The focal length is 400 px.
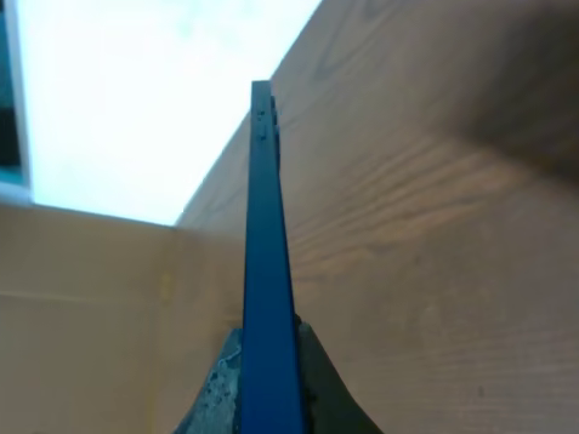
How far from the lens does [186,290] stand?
80.8 centimetres

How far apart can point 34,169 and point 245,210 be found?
53.9 cm

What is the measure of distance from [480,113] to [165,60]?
0.459m

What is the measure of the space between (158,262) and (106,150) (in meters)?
0.348

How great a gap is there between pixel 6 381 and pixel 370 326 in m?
0.778

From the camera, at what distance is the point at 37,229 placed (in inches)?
33.57

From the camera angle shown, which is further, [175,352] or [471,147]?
[175,352]

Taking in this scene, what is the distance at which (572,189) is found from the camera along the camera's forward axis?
207 millimetres

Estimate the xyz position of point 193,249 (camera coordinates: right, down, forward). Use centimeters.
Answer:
(-20.3, 6.8, 81.8)

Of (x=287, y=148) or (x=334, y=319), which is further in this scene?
(x=287, y=148)

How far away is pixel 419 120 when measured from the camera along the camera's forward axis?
12.23 inches

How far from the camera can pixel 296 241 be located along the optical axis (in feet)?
1.453

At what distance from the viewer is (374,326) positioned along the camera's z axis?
0.311m

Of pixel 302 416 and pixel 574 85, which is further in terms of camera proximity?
pixel 574 85

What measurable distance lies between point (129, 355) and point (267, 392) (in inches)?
36.58

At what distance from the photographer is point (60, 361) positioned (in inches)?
30.94

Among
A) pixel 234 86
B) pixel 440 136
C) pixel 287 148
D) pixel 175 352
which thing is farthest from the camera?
pixel 175 352

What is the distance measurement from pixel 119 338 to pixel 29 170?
424 mm

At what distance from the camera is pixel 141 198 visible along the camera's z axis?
922 millimetres

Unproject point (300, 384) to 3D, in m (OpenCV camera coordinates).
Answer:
(0.002, 0.029, 0.069)

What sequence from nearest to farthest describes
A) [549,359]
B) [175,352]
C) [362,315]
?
[549,359]
[362,315]
[175,352]

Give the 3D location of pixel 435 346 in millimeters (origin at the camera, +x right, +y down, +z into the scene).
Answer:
(92, 83, 259)

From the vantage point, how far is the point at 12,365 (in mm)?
738
